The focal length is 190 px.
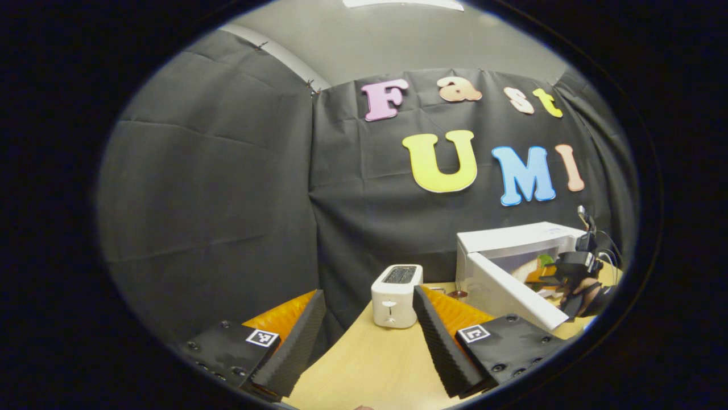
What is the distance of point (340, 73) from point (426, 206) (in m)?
2.570

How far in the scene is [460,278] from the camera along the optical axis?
19.54 inches

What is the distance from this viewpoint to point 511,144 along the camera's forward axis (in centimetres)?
64.4

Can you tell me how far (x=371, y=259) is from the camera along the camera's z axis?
832 mm

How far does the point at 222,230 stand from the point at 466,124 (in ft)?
3.843

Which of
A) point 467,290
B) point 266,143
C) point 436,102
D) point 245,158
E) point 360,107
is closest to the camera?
point 467,290

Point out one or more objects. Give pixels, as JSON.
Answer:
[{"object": "grey ceiling", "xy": [398, 45]}, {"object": "bright lamp", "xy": [404, 3]}]

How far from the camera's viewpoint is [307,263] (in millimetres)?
782

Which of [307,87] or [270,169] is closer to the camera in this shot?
[270,169]

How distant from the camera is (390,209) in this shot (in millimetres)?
811

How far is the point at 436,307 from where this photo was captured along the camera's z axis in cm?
10.1

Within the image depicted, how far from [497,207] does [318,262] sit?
0.937 metres

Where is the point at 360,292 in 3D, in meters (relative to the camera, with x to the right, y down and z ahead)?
(-0.021, 0.490, 0.844)

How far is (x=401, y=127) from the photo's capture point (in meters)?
0.841

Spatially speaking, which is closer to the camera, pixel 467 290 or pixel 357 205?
pixel 467 290

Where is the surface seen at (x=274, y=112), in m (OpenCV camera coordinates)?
(-0.455, -0.547, 0.712)

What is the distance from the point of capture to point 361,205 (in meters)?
0.846

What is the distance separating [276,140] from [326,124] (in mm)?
366
